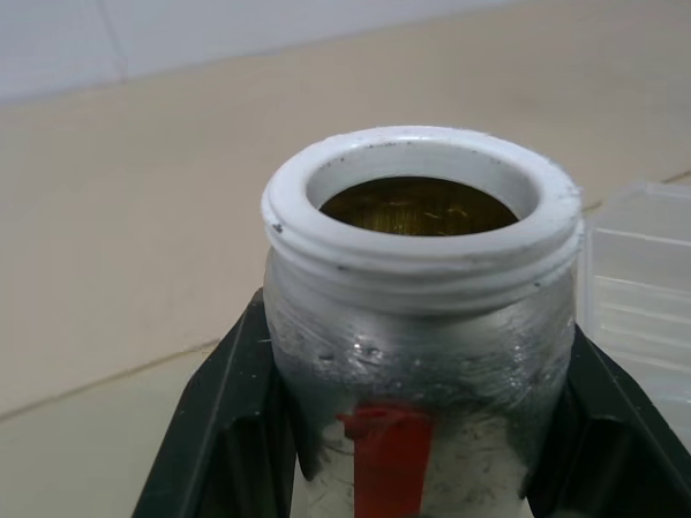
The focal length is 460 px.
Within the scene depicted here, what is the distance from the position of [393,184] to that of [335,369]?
0.031 metres

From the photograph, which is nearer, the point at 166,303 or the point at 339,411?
the point at 339,411

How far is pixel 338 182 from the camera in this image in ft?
0.225

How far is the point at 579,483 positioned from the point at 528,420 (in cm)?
1.5

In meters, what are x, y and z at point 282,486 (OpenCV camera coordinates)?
(-0.009, 0.034, 0.067)

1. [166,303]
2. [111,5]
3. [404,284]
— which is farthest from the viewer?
[111,5]

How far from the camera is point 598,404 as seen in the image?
6.0 centimetres

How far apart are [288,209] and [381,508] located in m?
0.045

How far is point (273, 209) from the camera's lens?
57 millimetres

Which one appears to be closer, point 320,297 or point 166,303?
point 320,297

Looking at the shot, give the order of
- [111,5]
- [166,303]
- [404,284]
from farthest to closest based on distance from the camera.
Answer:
[111,5] → [166,303] → [404,284]

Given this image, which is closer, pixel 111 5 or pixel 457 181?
pixel 457 181

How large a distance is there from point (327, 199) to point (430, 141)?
18 mm

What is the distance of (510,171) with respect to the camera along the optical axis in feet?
0.209

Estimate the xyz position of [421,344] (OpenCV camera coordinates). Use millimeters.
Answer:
(9, 10, 54)

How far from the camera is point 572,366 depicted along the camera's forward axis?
6.6 cm

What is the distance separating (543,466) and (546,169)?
0.044 meters

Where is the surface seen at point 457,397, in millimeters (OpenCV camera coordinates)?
(14, 17, 55)

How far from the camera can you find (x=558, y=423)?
0.210 ft

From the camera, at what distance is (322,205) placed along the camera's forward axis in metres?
0.067

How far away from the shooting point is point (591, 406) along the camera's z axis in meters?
0.060

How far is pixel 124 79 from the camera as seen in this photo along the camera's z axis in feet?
1.528
